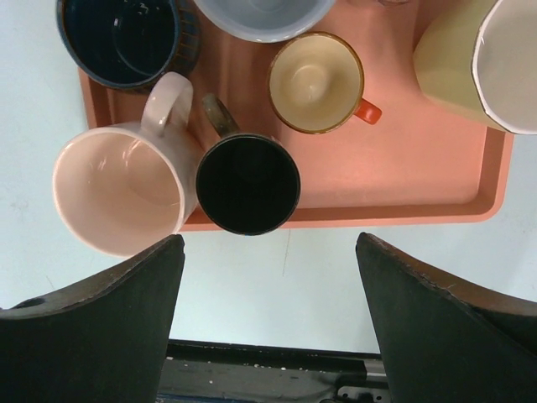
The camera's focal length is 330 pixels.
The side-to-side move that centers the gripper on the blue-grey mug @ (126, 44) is 11.4 centimeters left.
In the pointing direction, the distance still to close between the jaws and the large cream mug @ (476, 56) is 7.4 centimeters.
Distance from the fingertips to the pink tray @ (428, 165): 20.4 centimeters.
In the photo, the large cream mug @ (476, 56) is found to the right of the gripper.
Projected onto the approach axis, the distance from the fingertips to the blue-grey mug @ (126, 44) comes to 17.8 centimeters.
